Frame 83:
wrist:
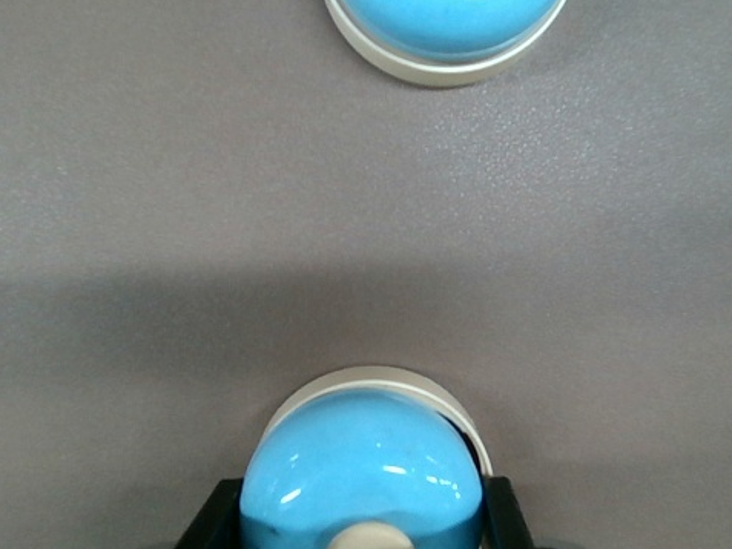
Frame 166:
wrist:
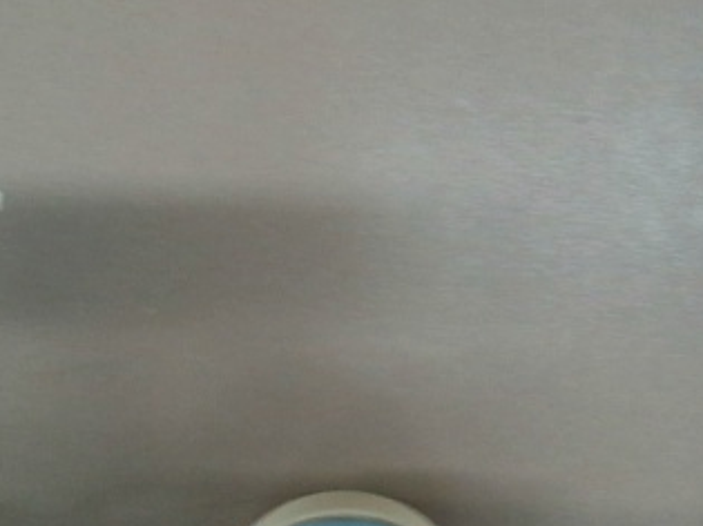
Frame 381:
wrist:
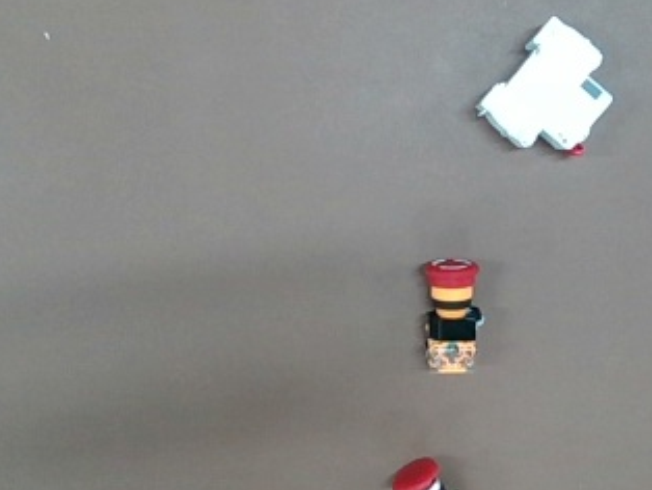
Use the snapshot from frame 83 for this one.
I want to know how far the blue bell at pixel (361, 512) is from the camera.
Seen from the camera, the blue bell at pixel (361, 512) lies at a depth of 0.125 m.
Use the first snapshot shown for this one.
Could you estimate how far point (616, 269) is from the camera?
Judging by eye, point (616, 269) is 0.154 m from the camera.
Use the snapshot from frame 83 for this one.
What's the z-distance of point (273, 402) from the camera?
Measured from the camera, point (273, 402) is 0.163 m away.
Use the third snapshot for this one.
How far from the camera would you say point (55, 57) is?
The range from the camera to point (55, 57) is 0.583 m.
